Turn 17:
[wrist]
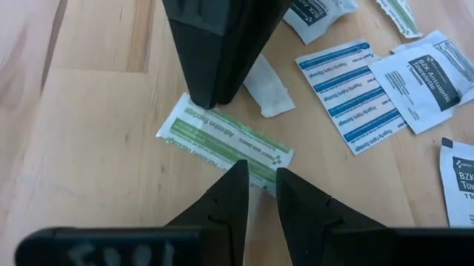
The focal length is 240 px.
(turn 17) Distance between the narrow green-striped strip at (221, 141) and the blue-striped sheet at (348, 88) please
8.2 centimeters
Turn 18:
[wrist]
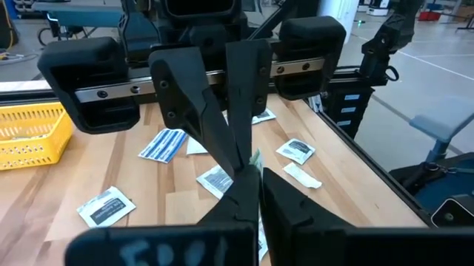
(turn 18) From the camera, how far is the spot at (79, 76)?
14.6 centimeters
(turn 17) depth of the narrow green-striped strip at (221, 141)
11.2 centimeters
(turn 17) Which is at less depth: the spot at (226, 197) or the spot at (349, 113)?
the spot at (226, 197)
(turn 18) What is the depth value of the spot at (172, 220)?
29.2 centimeters
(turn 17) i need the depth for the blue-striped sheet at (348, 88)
13.9 centimeters
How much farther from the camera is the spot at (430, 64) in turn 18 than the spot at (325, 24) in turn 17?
298.9 centimeters
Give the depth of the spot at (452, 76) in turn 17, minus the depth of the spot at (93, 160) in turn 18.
-21.8 centimeters
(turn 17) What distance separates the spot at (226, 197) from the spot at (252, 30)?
6.7 centimeters
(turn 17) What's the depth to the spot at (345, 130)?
12.8 centimeters
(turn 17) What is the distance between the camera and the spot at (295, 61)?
13.9 centimeters
